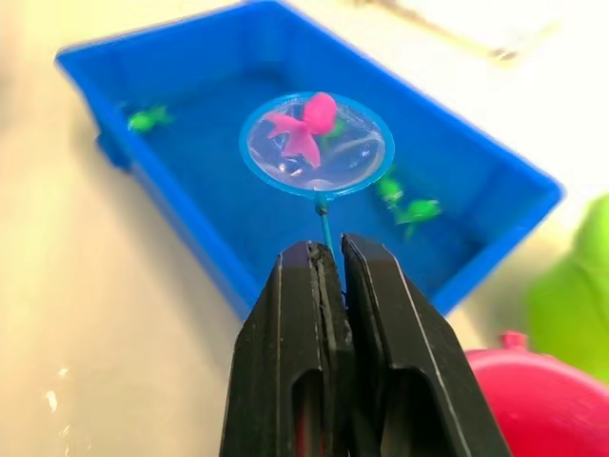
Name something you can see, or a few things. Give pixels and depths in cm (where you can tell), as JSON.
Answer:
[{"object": "pink fish", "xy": [306, 123], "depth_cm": 19.1}, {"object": "net", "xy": [316, 145]}]

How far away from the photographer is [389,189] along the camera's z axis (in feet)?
0.928

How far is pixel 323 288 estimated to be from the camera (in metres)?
0.069

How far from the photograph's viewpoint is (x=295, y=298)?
0.215 feet

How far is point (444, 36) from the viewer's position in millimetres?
516

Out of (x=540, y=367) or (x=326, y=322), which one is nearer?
(x=326, y=322)

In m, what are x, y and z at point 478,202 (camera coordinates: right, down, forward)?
(0.121, -0.016, 0.259)

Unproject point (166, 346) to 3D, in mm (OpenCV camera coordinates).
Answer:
(-83, 72, 223)

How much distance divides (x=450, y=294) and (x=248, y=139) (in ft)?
0.417

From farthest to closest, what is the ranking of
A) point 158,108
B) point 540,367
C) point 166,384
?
point 158,108 > point 166,384 > point 540,367

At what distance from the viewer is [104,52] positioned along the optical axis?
26.5cm

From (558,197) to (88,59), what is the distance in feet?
1.066

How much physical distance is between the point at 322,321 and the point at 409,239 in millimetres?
210

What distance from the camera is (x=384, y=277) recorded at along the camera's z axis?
7.0 centimetres

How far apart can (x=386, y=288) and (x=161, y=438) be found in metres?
0.186

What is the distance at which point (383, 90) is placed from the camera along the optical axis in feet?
0.918

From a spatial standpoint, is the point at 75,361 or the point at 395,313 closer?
the point at 395,313

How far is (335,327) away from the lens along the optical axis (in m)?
0.062
